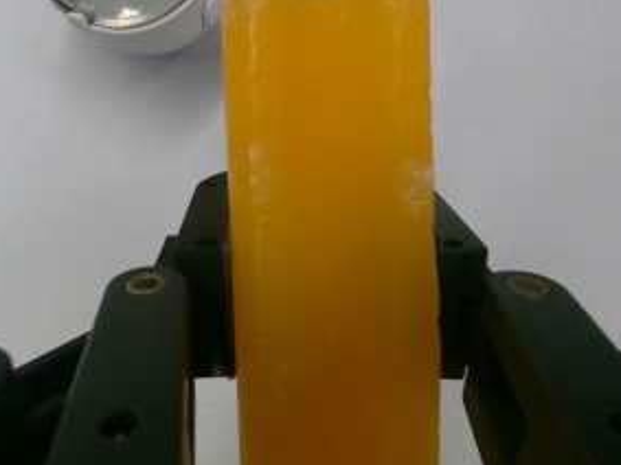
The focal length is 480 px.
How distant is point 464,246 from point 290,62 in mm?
43

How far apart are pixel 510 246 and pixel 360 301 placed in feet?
0.56

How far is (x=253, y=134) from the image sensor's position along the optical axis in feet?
0.25

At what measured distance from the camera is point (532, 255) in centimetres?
22.8

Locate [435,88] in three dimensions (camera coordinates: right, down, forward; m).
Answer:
(0.060, -0.070, 0.233)

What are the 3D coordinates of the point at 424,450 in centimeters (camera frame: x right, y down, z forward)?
(1.9, 3.7, 8.2)

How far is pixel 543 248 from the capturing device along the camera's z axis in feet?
0.75

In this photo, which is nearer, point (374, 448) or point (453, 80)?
point (374, 448)

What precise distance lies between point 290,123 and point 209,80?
0.568 ft

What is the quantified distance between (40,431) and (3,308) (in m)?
0.19

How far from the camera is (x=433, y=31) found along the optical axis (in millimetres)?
235

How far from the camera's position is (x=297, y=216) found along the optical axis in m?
0.08

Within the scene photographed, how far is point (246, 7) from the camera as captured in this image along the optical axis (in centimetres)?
7.4

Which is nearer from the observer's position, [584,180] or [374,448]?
[374,448]

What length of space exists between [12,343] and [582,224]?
27.5cm

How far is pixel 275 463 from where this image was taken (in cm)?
8.0

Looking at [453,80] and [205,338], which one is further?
[453,80]

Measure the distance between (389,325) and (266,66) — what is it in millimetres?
46

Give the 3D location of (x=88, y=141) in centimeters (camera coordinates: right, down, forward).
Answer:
(-11.0, -4.5, 22.8)

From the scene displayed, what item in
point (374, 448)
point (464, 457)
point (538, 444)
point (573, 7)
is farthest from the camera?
point (573, 7)

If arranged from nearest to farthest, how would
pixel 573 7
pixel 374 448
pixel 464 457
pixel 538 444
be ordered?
1. pixel 538 444
2. pixel 374 448
3. pixel 464 457
4. pixel 573 7

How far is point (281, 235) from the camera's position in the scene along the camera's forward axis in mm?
76

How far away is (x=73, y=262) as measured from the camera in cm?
22.2
